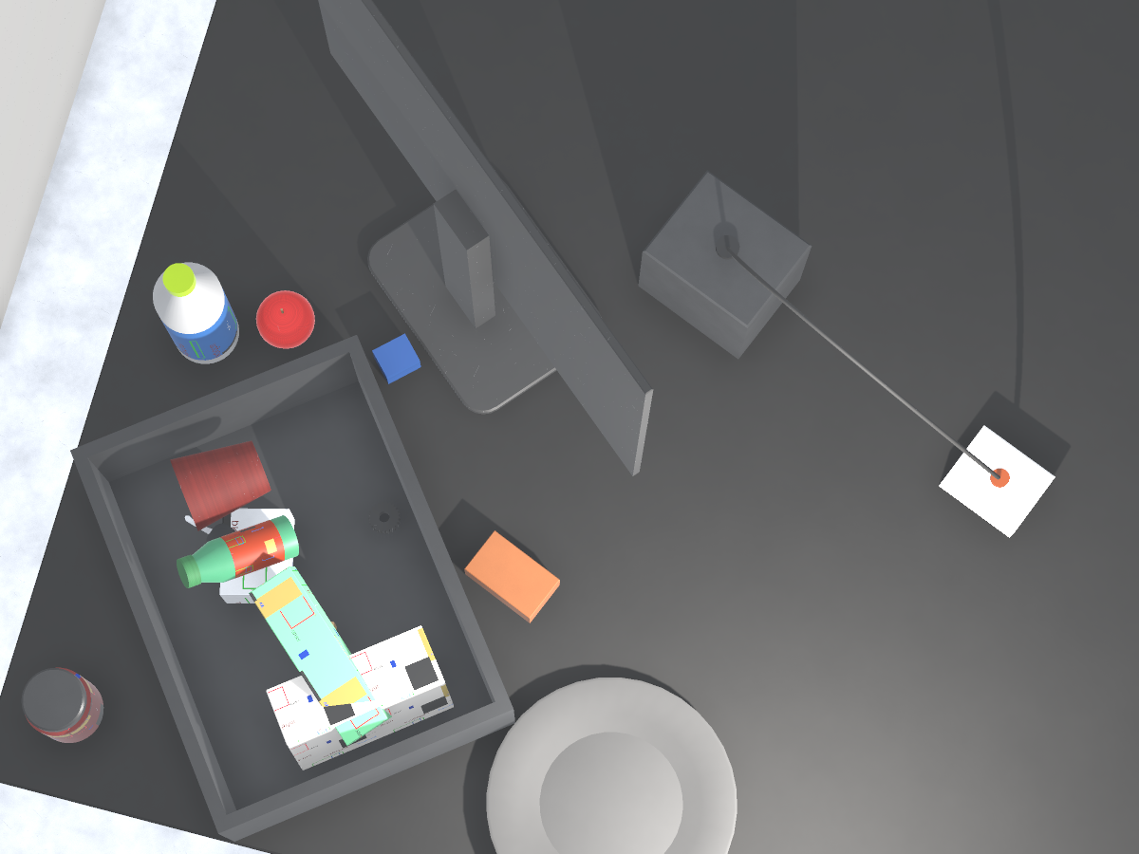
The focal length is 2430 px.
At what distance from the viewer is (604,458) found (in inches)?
97.94

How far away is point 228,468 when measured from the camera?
93.13 inches

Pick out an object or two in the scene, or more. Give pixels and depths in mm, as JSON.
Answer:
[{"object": "block", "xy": [397, 359], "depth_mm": 2480}, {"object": "monitor", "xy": [479, 255], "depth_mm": 2287}]

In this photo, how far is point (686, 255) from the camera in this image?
2409mm

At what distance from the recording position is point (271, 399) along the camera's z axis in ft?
7.992

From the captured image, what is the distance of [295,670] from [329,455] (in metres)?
0.222

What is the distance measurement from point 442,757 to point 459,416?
1.147 ft

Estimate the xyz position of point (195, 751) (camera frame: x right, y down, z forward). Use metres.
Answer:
(-0.354, 0.306, 2.297)

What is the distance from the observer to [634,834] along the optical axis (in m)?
2.397

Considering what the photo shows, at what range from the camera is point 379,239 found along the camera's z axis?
2.530 meters

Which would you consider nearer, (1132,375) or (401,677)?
(401,677)

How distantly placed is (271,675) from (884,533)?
63.4cm

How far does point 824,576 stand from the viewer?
2462 millimetres

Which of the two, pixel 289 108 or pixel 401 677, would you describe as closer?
pixel 401 677

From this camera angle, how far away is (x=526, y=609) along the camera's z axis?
2.418 m

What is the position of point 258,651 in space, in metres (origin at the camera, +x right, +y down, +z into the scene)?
(-0.312, 0.225, 2.437)

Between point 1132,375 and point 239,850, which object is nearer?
point 1132,375

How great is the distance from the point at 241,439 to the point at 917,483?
0.692m
